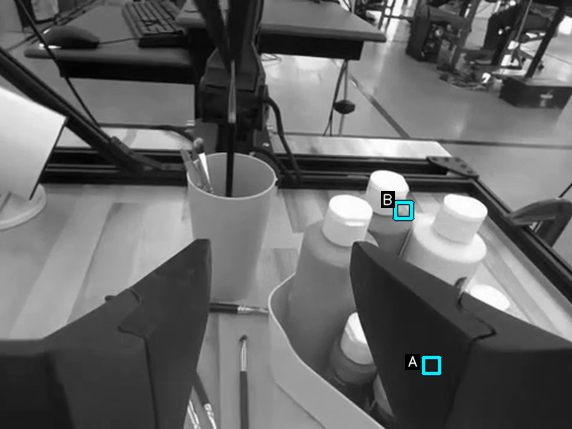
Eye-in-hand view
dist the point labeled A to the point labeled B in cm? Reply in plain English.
It's about 22.9 cm.
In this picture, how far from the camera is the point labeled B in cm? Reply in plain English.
Roughly 28.9 cm from the viewpoint.
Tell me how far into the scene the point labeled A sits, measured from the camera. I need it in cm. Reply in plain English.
7.1 cm.
